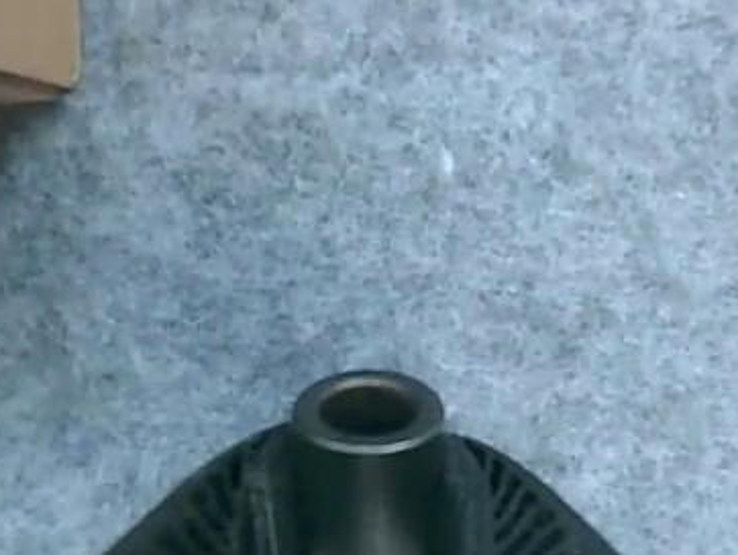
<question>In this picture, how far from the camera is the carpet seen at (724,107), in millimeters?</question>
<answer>Approximately 125 mm.</answer>
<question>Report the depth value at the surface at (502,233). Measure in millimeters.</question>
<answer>The camera is 131 mm from the surface at (502,233).</answer>
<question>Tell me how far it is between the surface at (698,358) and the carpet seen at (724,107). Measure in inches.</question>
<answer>roughly 1.4 in</answer>
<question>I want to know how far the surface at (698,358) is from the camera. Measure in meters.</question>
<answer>Close to 0.129 m.</answer>
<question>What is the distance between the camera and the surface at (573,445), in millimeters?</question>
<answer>About 132 mm from the camera.</answer>
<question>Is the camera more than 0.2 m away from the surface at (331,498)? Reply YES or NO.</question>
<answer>NO</answer>
